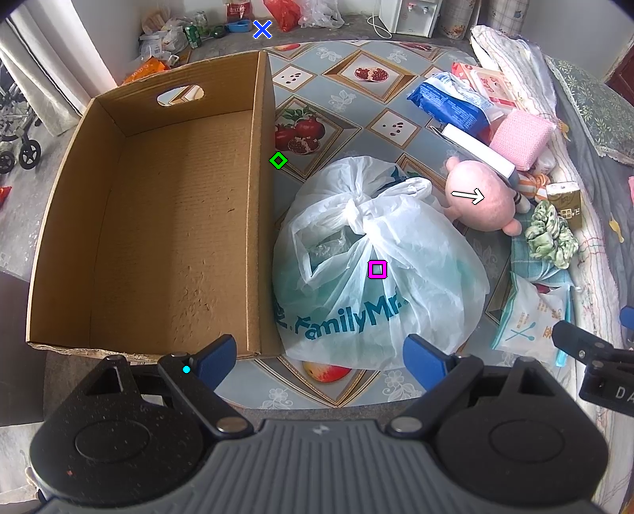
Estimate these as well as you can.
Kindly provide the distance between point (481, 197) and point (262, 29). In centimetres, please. 161.0 centimeters.
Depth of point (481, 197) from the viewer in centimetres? 28.2 centimeters.
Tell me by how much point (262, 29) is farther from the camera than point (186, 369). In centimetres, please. 110.2 centimeters.
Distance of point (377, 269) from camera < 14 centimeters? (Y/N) N.
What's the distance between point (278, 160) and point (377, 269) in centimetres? 22.7 centimeters.
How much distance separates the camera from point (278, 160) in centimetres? 37.0 centimeters.
